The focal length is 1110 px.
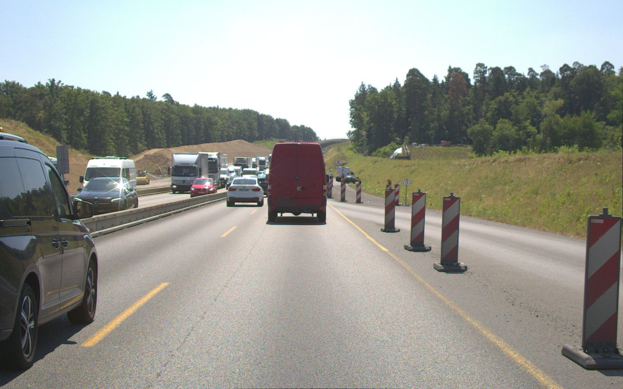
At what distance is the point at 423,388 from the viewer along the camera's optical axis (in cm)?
798

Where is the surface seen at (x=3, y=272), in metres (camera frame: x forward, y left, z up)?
(7.40, 2.03, -0.54)

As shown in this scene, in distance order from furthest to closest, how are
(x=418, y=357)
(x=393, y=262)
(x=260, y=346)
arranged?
1. (x=393, y=262)
2. (x=260, y=346)
3. (x=418, y=357)

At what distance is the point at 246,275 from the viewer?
16.8m

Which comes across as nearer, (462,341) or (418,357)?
(418,357)

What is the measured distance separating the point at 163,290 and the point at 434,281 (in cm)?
405

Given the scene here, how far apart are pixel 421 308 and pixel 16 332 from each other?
612cm

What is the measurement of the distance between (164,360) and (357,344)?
1.90m

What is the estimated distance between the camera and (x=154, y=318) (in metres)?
11.7

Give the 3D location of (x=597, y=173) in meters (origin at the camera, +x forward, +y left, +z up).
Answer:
(48.91, -12.66, 0.76)

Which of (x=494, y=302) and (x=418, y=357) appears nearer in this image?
(x=418, y=357)

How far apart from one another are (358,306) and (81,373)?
16.6ft

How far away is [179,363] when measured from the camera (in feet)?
29.3

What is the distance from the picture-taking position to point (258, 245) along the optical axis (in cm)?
2377

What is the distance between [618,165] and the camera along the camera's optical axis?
4678 cm

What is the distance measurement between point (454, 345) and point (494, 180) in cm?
6036

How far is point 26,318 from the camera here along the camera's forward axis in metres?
8.33

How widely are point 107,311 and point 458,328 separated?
3939mm

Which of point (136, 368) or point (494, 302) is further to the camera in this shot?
point (494, 302)

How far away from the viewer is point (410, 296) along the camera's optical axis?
46.1 feet

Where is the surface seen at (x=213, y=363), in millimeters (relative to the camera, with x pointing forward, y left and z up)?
(9069, 780, -1403)

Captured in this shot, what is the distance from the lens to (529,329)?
1110cm

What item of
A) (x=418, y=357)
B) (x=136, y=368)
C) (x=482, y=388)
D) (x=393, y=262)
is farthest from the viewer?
(x=393, y=262)
